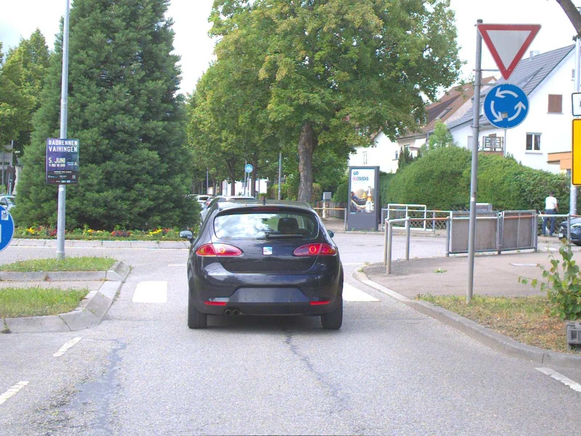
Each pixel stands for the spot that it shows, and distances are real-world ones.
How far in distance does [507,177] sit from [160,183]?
17.5 metres

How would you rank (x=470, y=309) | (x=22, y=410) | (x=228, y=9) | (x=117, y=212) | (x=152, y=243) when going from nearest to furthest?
(x=22, y=410) → (x=470, y=309) → (x=152, y=243) → (x=117, y=212) → (x=228, y=9)

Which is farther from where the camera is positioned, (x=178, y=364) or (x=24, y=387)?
(x=178, y=364)

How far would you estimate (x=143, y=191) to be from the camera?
36349 mm

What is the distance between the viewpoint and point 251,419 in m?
8.42

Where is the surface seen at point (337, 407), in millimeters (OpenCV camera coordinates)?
(337, 1355, 8972)

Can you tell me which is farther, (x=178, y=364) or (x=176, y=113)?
(x=176, y=113)

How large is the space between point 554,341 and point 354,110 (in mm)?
45187

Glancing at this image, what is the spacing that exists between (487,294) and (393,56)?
48.2 m

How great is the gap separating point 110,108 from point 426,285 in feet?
60.8

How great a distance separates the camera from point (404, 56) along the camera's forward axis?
64307 mm

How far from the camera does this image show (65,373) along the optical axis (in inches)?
413

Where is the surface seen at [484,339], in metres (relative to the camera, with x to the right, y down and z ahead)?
(2.00, 1.24, 12.82)

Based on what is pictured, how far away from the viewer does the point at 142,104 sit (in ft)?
120

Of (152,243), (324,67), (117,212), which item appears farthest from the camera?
(324,67)

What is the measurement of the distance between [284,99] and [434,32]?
8.66 meters

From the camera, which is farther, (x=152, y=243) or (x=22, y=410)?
(x=152, y=243)

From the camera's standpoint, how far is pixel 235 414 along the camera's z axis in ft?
28.4

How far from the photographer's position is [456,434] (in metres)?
8.06

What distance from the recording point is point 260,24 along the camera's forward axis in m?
58.1

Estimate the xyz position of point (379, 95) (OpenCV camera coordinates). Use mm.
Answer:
(4204, -5757, 59030)

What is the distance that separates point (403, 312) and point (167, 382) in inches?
256

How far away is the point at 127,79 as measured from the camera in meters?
37.3
